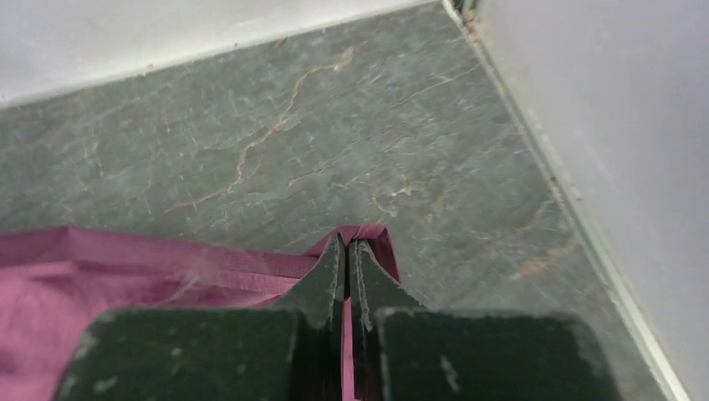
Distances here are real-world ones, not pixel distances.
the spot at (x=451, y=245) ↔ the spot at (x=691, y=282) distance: 163 millimeters
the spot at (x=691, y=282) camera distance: 248 millimeters
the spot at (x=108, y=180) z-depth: 358 millimeters
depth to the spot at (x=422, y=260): 308 millimeters
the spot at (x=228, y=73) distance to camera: 405 millimeters
